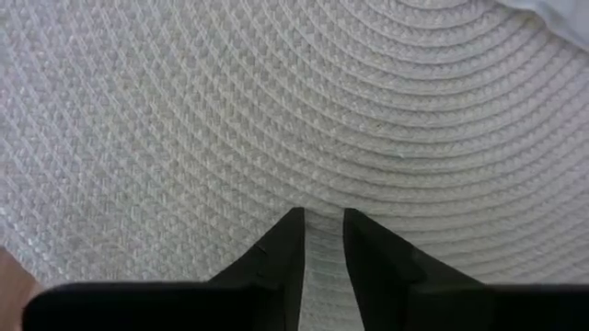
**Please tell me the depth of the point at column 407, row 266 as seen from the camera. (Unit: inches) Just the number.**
2.5

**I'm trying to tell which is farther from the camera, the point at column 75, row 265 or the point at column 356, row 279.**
point at column 75, row 265

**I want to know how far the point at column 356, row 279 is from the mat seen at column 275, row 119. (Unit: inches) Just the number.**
2.3

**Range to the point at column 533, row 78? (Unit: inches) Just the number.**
4.3

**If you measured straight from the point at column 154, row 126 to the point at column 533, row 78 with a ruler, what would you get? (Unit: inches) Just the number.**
5.5

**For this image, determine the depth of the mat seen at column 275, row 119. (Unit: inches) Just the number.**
4.2

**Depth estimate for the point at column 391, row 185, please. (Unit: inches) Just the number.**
4.4

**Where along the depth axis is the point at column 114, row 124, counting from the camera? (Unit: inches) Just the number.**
4.1

